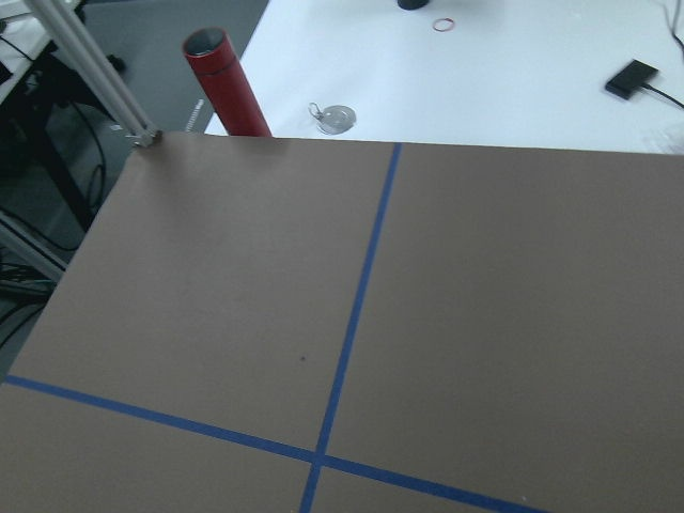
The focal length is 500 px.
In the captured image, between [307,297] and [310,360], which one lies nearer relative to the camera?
[310,360]

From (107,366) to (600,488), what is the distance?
20.00 inches

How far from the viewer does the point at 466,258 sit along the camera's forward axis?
541 mm

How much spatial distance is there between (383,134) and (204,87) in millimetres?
286

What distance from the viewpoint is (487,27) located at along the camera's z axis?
2.904 feet

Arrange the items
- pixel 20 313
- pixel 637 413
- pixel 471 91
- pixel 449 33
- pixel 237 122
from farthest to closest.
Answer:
pixel 20 313 → pixel 449 33 → pixel 471 91 → pixel 237 122 → pixel 637 413

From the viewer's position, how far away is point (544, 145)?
0.727m

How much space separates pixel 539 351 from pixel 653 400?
0.329 ft

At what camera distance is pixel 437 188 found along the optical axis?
596 mm

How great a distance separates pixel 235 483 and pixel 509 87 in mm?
699

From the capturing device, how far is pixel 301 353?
52.2 centimetres

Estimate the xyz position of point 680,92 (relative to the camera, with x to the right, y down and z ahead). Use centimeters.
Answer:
(49.9, -24.5, 72.8)

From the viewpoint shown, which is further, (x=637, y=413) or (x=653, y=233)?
(x=653, y=233)

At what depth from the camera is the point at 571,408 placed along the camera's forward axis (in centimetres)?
44.2

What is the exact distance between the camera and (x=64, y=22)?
1.867 feet

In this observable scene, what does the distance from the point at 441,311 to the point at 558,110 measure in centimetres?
43.5

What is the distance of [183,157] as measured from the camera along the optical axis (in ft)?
2.343

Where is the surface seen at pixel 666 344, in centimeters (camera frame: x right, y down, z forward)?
(29.7, 7.9, 45.3)

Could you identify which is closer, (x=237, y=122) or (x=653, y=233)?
(x=653, y=233)

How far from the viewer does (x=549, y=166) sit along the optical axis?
580 millimetres

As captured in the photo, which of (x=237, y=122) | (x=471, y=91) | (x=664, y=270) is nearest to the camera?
(x=664, y=270)

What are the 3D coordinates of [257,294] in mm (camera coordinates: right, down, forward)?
(-98, 41, 571)

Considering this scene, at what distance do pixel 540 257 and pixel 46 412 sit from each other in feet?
1.852
